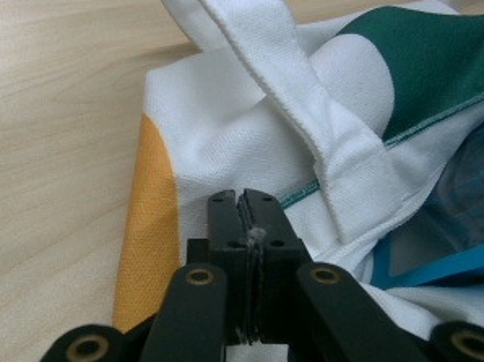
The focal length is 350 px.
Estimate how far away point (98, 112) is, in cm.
15.4
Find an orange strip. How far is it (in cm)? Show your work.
Pixel: (150, 263)
Edges: (127, 222), (177, 230)
Size in the image = sqrt((177 - 127)^2 + (230 - 222)^2) = 51 px
Real size ≈ 1.4 cm
Depth = focal length * real size / size in the image = 350 * 1.4 / 51 = 9.6 cm
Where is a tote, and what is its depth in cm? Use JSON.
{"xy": [319, 112], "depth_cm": 10.2}
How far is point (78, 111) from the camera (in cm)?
15.2
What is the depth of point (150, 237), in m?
0.10
